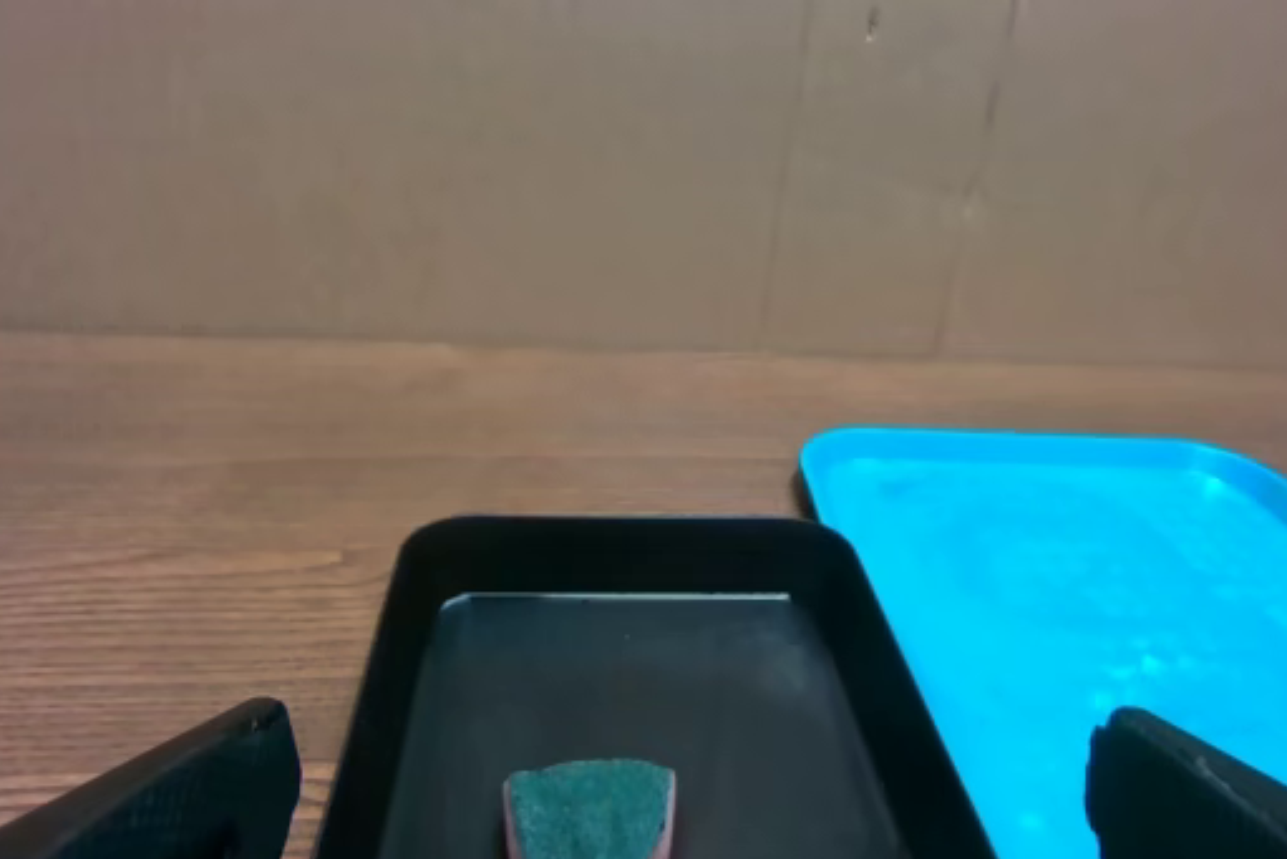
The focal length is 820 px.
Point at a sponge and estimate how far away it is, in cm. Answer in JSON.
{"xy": [588, 809], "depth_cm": 24.3}
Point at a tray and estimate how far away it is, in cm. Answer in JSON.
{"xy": [1109, 570], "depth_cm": 41.9}
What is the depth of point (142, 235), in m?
0.53
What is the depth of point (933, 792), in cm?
26.8
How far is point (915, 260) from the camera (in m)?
0.62
